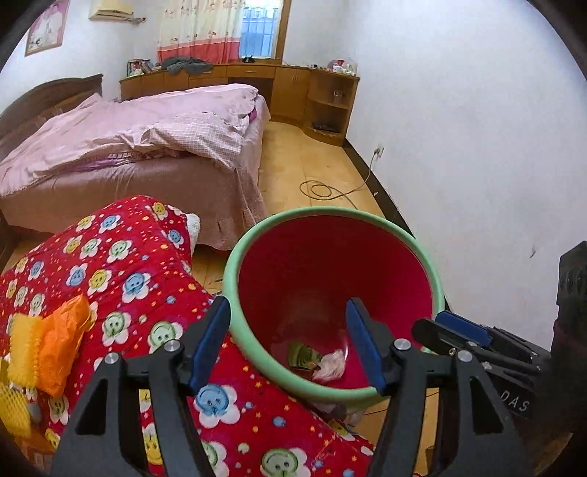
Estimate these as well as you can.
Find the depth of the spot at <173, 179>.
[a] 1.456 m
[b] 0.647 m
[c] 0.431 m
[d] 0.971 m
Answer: [b] 0.647 m
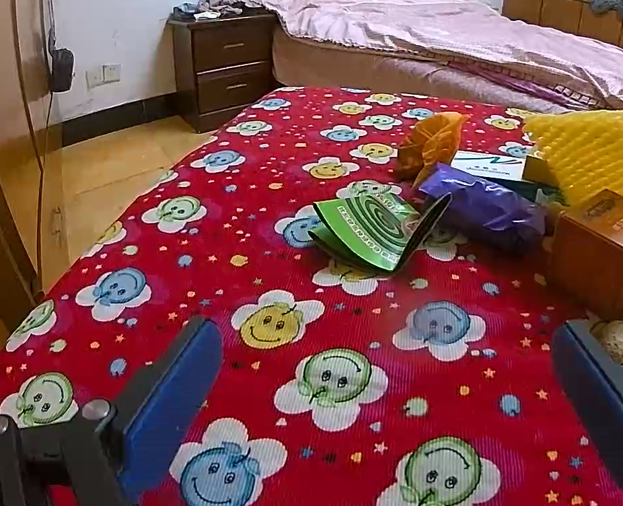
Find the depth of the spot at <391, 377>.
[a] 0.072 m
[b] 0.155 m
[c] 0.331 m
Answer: [b] 0.155 m
